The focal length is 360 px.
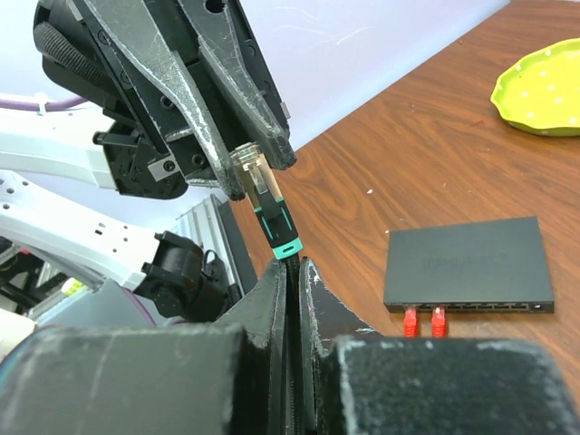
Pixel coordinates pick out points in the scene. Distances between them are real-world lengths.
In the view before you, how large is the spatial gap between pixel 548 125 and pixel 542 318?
0.264 metres

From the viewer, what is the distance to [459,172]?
48.8 cm

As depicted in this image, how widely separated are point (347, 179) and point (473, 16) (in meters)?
0.463

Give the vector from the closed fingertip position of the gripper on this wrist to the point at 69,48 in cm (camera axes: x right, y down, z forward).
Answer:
(-14.1, -12.7, 7.0)

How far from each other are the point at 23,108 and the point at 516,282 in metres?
0.466

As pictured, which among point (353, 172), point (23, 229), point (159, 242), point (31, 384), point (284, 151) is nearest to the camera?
point (31, 384)

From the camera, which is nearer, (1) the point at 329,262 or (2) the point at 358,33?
(1) the point at 329,262

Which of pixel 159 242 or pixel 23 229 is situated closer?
pixel 23 229

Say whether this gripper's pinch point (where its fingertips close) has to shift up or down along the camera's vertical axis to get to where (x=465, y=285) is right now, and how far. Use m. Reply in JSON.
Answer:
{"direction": "down", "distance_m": 0.045}

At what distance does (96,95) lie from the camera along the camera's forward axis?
0.255 m

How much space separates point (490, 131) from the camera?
0.507m

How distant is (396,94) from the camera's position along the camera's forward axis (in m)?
0.679

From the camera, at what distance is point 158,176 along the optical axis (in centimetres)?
18.4

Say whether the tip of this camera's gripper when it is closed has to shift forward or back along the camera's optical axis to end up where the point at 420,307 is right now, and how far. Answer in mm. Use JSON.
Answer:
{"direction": "forward", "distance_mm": 231}

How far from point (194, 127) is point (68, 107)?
0.256 m

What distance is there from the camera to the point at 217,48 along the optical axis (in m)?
0.130

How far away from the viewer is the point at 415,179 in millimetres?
518

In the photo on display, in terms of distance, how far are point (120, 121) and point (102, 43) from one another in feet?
0.403

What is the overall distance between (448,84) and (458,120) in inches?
4.20

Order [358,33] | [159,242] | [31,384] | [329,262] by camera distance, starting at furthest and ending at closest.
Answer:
[358,33] > [329,262] > [159,242] > [31,384]

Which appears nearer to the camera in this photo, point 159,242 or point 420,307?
point 420,307

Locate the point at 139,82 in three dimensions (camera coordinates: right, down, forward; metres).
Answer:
(-0.069, -0.062, 0.155)

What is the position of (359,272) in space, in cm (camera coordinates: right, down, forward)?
(8.1, 6.4, 46.4)

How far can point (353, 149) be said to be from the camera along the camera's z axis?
0.633m

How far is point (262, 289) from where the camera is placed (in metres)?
0.110

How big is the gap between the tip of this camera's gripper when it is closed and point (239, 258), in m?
0.458

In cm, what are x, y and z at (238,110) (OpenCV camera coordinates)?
(-2.0, -3.9, 12.3)
